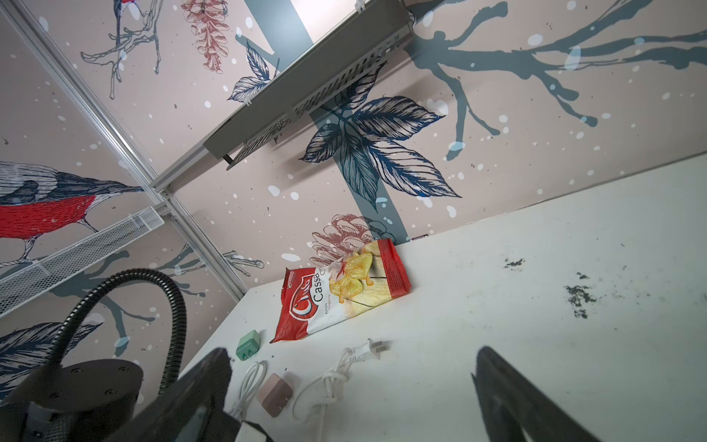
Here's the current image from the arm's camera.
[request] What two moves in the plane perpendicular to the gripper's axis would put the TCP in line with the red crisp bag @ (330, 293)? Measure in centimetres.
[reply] left by 4.0 / down by 26.2
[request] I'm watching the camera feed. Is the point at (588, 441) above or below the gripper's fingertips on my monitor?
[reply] below
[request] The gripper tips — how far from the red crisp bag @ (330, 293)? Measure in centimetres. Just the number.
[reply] 41.1
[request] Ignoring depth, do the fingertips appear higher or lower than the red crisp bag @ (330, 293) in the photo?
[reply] lower
